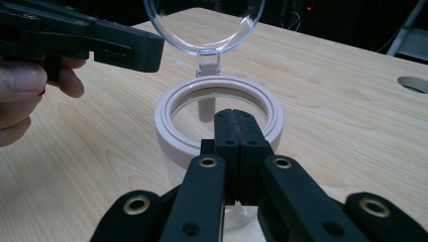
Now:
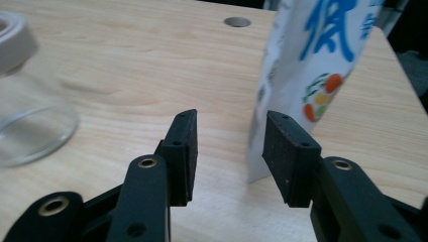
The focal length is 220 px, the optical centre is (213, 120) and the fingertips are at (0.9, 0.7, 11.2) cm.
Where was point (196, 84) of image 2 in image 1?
[388, 171]
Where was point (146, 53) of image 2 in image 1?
[314, 111]
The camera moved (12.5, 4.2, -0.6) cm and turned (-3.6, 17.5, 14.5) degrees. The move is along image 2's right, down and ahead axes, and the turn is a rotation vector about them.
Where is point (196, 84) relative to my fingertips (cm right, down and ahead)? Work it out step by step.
Match in image 1: (388, 171)
Lens distortion: small
Without the rotation = (388, 171) rotated by (3.6, -17.5, -14.5) degrees = (301, 120)
Shift in x = 301 - 196 = 105 px
Pixels from centre = 301 - 213 = 88 px
Depth = (focal length · move right - pixels from centre · move ahead) / shift = (220 · 12.5 - 88 · (-0.6)) / 105 = (2750 - (-52.8)) / 105 = 2802.8 / 105 = 26.7 cm
Right of the camera = (x - centre x) · depth / focal length = (196 - 213) · 26.7 / 220 = -2.1 cm
Down from the camera = (y - centre y) · depth / focal length = (84 - 120) · 26.7 / 220 = -4.4 cm
Offset = (right, down, depth) - fingertips = (-2.1, -4.4, 26.7) - (0.9, 0.7, 11.2) = (-3.0, -5.1, 15.5) cm
If I closed now, would that point be between the fingertips? no
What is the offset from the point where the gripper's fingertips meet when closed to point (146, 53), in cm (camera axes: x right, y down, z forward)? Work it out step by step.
Match in image 1: (314, 111)
Lens distortion: small
Without the rotation = (314, 111) rotated by (3.6, -17.5, -14.5) degrees = (235, 83)
Shift in x = 235 - 146 = 89 px
Pixels from centre = 235 - 213 = 22 px
Depth = (focal length · move right - pixels from centre · move ahead) / shift = (220 · 12.5 - 22 · (-0.6)) / 89 = (2750 - (-13.2)) / 89 = 2763.2 / 89 = 31.0 cm
Right of the camera = (x - centre x) · depth / focal length = (146 - 213) · 31.0 / 220 = -9.4 cm
Down from the camera = (y - centre y) · depth / focal length = (53 - 120) · 31.0 / 220 = -9.4 cm
Offset = (right, down, depth) - fingertips = (-9.4, -9.4, 31.0) - (0.9, 0.7, 11.2) = (-10.3, -10.1, 19.8) cm
If I closed now, would that point be between the fingertips? no
